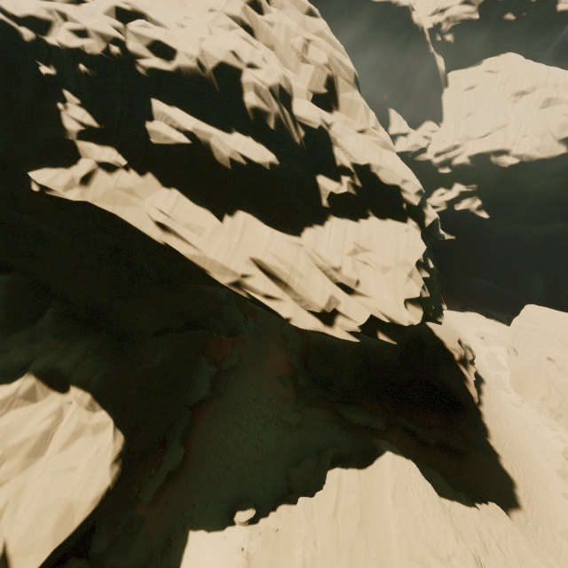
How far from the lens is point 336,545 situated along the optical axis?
38.8ft

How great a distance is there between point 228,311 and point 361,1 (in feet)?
201

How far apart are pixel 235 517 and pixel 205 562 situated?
2.17 m

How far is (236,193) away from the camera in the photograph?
1303 cm

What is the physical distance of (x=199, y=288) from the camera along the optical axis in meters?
16.7

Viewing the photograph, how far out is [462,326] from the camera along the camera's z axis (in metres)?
51.4

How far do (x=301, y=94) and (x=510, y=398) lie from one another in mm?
39055

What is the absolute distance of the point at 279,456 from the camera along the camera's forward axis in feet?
66.3

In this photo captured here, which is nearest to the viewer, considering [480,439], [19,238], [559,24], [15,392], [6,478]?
[6,478]

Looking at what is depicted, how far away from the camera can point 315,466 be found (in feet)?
64.5

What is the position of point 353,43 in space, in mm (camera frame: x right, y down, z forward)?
(12266, -42422, 50000)

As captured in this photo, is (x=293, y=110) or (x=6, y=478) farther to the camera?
(x=293, y=110)

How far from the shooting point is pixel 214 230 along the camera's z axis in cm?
1234

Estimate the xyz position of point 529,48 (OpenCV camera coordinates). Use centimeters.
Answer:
(4771, -4581, 5522)

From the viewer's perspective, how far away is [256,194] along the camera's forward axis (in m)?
13.6

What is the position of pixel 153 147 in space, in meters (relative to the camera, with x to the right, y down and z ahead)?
(-5.75, -5.98, 12.48)

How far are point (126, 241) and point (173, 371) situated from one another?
28.2 ft

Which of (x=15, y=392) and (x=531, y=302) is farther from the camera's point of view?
(x=531, y=302)

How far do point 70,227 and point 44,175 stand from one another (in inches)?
91.8

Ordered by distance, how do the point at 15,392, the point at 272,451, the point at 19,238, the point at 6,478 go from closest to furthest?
the point at 6,478, the point at 15,392, the point at 19,238, the point at 272,451

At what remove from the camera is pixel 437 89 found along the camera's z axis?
52.6 m

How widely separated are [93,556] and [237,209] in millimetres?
16558

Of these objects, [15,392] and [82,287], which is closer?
[15,392]
